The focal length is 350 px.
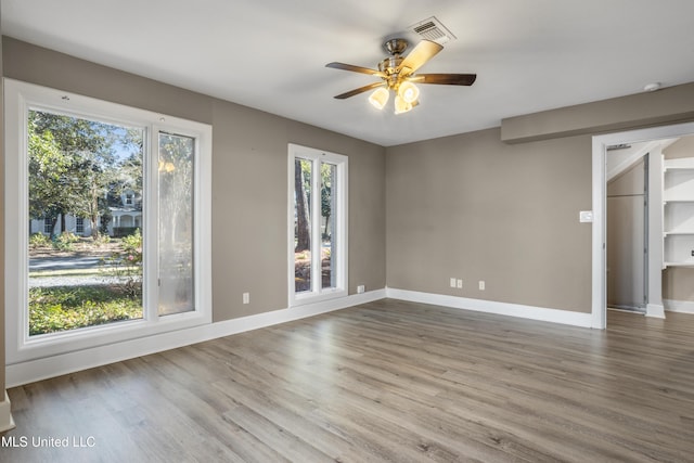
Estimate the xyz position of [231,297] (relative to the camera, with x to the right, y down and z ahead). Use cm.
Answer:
(-131, 75, 399)

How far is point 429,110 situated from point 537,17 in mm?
1890

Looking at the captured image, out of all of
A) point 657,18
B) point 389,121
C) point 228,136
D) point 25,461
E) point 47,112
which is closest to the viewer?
point 25,461

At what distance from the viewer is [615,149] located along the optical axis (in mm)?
5160

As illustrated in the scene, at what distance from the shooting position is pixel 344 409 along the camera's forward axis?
234cm

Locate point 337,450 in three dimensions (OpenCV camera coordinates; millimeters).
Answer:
(-50, 1181, 1902)

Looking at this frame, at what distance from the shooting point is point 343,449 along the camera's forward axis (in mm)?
1913

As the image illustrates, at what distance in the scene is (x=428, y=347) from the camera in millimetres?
3557

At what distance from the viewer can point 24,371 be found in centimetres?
268

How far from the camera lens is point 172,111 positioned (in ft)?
11.6

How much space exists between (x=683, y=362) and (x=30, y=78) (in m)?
5.94

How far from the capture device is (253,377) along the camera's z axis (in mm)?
2816

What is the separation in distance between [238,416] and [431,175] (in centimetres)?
446

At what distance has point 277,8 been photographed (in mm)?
2283

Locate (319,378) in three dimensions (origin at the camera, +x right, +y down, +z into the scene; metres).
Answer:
(-0.22, 1.17, 2.81)

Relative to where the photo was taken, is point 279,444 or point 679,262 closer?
point 279,444

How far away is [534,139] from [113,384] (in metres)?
5.14

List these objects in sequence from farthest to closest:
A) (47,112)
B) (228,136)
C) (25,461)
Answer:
(228,136) → (47,112) → (25,461)

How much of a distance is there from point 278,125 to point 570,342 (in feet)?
13.7

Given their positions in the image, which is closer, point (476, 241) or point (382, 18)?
point (382, 18)

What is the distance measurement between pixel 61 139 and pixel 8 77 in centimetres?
52

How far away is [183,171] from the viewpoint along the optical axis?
3.73 meters

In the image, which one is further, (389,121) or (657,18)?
(389,121)
